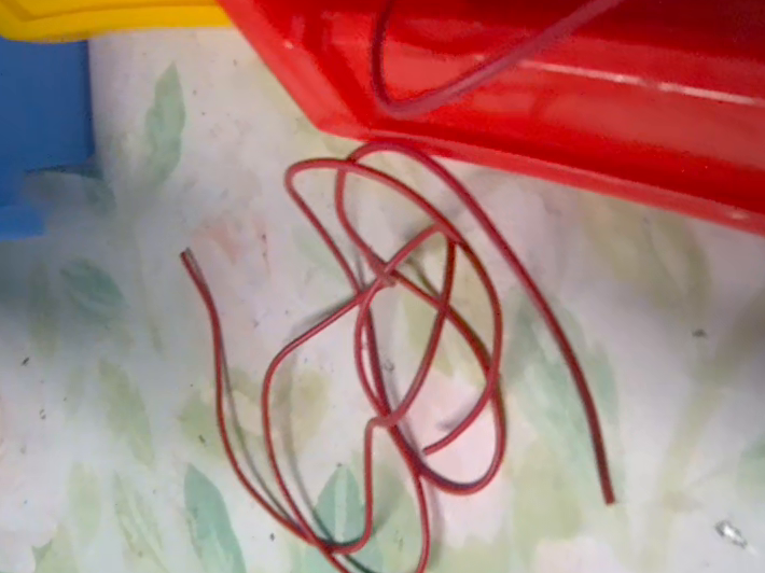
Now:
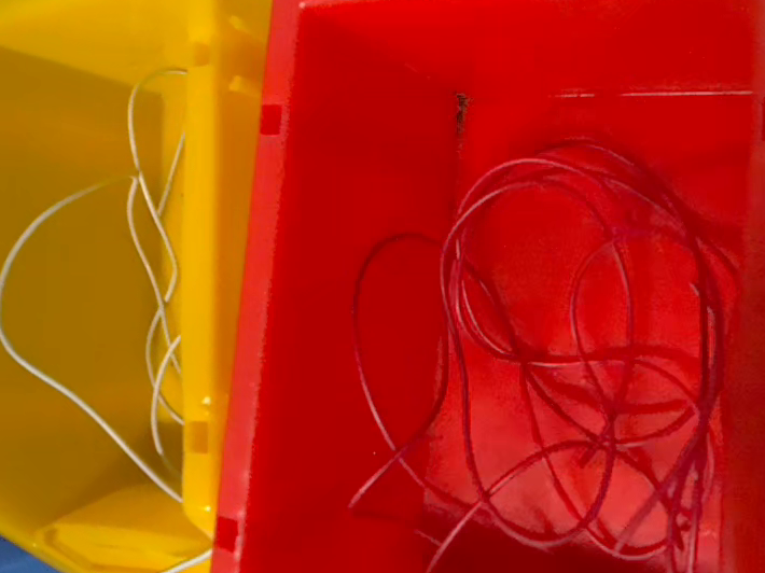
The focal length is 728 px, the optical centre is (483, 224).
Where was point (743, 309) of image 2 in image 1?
out of view
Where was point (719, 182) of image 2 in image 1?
out of view
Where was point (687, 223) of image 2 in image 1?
out of view
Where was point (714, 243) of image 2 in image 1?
out of view
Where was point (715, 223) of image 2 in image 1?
out of view
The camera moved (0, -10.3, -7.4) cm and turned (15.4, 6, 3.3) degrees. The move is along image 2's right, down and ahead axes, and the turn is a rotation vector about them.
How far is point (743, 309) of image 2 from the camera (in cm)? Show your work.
In image 1: out of view, so can't triangulate
Estimated depth ≈ 12.4 cm
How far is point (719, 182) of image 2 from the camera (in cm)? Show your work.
In image 1: out of view, so can't triangulate
Estimated depth ≈ 20.0 cm
